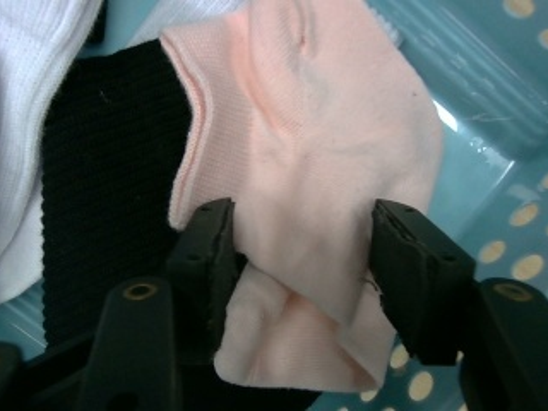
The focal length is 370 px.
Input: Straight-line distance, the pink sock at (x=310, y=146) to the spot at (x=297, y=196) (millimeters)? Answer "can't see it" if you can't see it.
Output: 15 millimetres
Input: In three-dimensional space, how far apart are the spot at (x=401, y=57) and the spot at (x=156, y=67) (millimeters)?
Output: 76 millimetres
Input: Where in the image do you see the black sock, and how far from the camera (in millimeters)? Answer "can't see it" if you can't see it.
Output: (x=110, y=163), 107 millimetres
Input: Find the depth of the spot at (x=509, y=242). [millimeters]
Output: 116 millimetres
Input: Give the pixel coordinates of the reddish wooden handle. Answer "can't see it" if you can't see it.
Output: can't see it
